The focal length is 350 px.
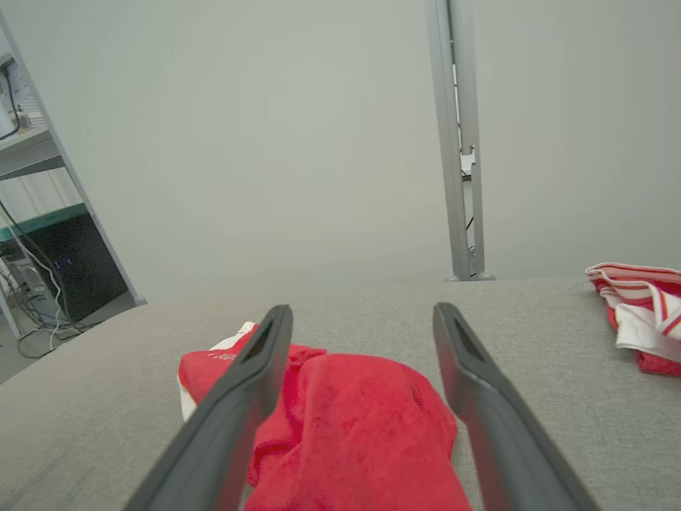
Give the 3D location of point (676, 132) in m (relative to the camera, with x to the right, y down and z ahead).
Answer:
(0.551, -0.204, 0.542)

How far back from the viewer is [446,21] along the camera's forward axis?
0.61m

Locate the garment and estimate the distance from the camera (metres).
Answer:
(350,419), 0.180 metres

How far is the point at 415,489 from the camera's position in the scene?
0.15 m

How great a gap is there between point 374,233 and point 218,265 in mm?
454

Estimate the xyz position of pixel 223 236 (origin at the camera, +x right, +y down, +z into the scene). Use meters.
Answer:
(-0.303, -0.047, 0.918)

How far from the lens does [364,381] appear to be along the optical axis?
20.2 cm

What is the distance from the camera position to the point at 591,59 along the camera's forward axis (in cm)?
55.2

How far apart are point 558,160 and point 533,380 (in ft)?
1.69

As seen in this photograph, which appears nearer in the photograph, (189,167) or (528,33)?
(528,33)

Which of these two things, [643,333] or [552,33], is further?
[552,33]

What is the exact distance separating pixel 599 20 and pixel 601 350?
1.791 feet

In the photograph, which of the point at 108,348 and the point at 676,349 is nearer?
the point at 676,349

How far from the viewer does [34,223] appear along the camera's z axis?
55.60 inches

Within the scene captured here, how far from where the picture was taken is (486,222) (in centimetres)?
70.6

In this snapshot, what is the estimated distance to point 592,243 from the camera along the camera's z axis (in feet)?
2.13

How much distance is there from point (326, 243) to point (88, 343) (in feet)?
1.60

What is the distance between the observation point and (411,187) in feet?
2.36
